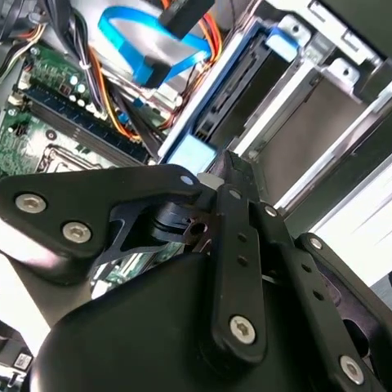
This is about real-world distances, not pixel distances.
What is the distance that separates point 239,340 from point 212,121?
0.490 feet

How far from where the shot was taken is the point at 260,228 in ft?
0.389

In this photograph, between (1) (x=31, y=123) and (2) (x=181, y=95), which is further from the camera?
(1) (x=31, y=123)

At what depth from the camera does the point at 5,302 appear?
0.076 m

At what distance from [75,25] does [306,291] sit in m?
0.246

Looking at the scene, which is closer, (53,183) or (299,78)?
(53,183)

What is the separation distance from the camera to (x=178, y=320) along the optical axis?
70mm

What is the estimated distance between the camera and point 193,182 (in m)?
0.119

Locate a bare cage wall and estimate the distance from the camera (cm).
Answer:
(332, 123), 23.4 cm

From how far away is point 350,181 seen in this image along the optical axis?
0.599 feet

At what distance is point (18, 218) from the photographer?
7.1 cm

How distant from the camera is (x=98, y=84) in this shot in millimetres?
268

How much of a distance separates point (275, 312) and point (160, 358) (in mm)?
36

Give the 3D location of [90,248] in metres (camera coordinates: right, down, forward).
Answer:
(-0.023, 0.012, 0.073)

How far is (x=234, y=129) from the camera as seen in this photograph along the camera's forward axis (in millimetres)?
195

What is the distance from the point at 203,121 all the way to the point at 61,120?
0.650 feet

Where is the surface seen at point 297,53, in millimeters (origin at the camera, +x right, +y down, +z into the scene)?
(54, -76, 168)

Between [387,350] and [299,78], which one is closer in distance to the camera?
[387,350]
